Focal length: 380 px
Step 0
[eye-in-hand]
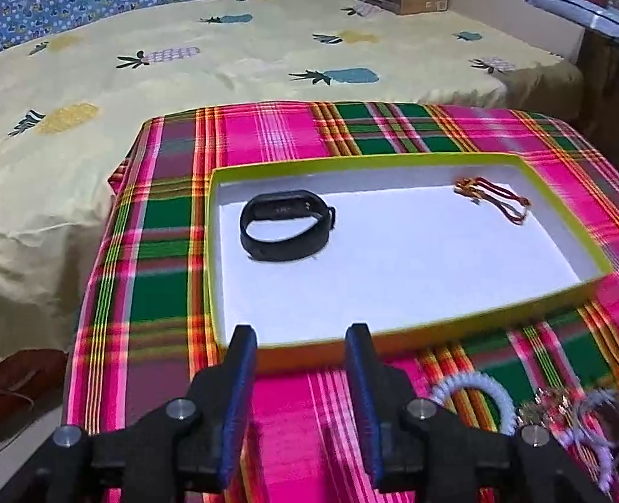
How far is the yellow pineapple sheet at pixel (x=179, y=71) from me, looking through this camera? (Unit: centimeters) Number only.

68.4

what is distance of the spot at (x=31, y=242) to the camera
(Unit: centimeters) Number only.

36.7

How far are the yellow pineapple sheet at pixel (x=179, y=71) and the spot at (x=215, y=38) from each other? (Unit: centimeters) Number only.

25.4

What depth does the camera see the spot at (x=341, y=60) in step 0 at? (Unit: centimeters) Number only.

76.0

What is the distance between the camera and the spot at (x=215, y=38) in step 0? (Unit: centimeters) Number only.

85.7

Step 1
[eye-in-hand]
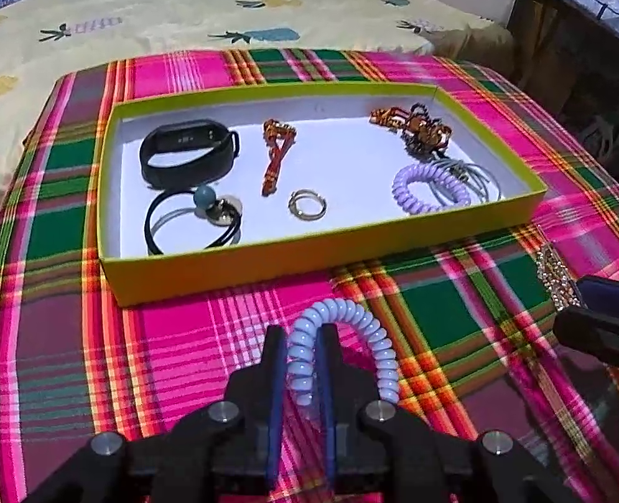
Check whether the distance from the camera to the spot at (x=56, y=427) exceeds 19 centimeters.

No.

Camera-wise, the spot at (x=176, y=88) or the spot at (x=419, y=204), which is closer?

spot at (x=419, y=204)

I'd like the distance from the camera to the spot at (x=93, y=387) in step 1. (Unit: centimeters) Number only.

14.0

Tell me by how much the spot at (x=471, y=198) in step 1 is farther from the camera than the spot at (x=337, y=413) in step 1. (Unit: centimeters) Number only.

18.0

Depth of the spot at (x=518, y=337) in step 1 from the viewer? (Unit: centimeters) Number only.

19.2

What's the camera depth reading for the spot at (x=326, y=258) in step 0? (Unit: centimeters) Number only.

25.9

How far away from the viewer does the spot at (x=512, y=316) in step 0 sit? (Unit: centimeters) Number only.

21.3

